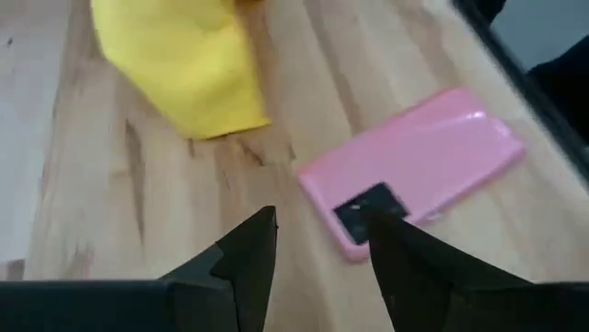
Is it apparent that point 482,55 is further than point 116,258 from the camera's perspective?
Yes

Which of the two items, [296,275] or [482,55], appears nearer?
[296,275]

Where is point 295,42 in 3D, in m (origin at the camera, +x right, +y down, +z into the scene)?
(-0.001, -0.106, 0.251)

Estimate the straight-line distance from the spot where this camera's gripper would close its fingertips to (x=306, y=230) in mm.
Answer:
77

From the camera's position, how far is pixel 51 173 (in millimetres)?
200

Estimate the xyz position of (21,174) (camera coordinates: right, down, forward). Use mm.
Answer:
(-187, 4, 200)

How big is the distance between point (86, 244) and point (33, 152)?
0.086m

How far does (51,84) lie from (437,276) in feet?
0.973

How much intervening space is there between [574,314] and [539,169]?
0.701ft

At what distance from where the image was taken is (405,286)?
0.249ft

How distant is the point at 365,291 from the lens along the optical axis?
6.68 inches

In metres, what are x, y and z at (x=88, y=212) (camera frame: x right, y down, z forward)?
(-0.133, 0.028, 0.188)

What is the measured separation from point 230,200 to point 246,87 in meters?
0.078

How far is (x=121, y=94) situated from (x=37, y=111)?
6.3cm

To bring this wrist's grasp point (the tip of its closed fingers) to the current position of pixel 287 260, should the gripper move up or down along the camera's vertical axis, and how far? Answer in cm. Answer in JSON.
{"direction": "down", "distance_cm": 3.5}

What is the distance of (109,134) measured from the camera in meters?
0.214

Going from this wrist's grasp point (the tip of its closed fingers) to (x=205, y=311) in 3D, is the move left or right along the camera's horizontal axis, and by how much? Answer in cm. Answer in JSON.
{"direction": "left", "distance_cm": 2.3}

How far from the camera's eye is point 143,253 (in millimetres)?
178

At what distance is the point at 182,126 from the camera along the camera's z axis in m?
0.204

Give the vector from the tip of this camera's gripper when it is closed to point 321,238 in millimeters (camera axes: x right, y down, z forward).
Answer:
(5, 23, 73)

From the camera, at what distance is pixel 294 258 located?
0.177 meters

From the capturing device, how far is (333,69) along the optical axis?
238mm

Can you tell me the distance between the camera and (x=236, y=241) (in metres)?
0.075
